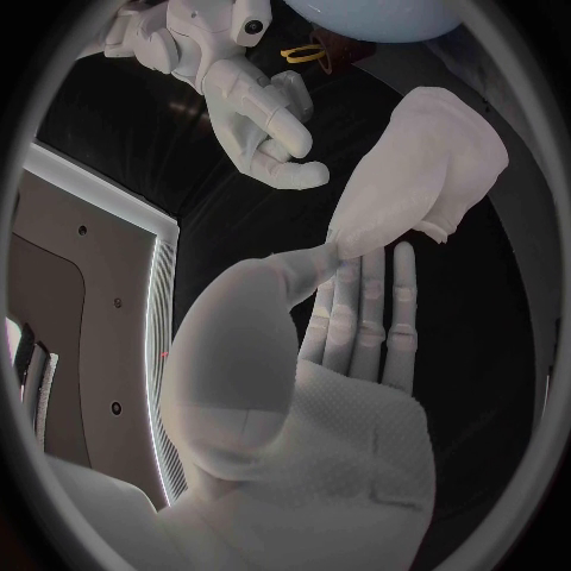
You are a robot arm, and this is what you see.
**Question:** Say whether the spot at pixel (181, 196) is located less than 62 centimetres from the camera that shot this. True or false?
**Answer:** false

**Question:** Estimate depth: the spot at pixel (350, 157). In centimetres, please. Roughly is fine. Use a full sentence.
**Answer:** From where the picture was taken, the spot at pixel (350, 157) is about 55 centimetres away.

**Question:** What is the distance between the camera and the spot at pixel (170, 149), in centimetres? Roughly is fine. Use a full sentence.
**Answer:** From the viewpoint of this photo, the spot at pixel (170, 149) is 83 centimetres away.

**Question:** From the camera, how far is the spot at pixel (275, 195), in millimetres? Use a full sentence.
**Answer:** The spot at pixel (275, 195) is at a depth of 750 millimetres.

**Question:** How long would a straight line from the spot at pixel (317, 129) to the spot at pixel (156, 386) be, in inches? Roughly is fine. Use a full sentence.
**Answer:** The spot at pixel (317, 129) and the spot at pixel (156, 386) sit about 67 inches from each other.

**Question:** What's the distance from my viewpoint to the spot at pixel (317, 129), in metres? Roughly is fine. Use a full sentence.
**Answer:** The distance between the lens and the spot at pixel (317, 129) is 0.66 metres.

